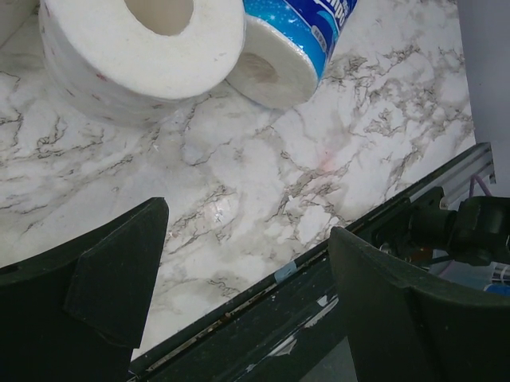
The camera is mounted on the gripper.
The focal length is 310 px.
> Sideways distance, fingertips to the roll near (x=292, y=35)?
3.4 centimetres right
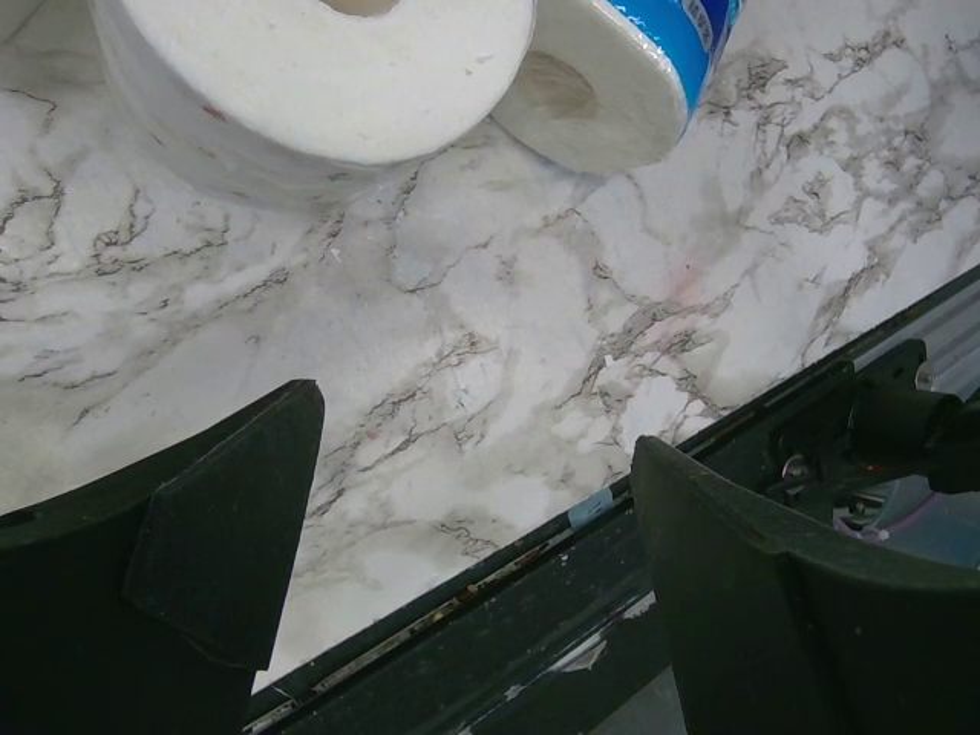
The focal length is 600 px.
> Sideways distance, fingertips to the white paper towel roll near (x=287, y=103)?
4.2 centimetres left
